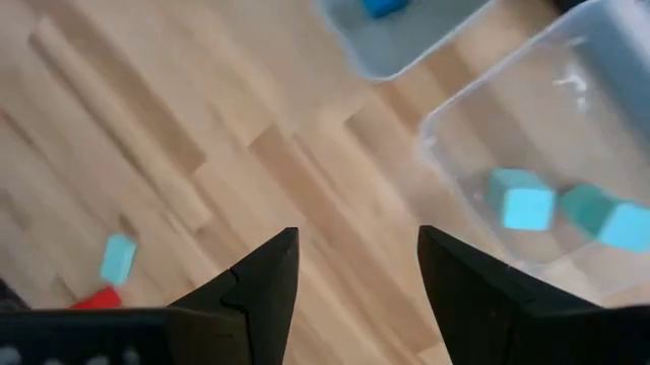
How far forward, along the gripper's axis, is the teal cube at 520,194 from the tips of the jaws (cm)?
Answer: Approx. 11.8 centimetres
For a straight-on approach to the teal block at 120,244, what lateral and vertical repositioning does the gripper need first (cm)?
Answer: Left 27.1 centimetres, down 15.6 centimetres
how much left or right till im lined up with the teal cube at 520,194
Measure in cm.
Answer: Right 12.2 centimetres
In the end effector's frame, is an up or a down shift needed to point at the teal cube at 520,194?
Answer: Down
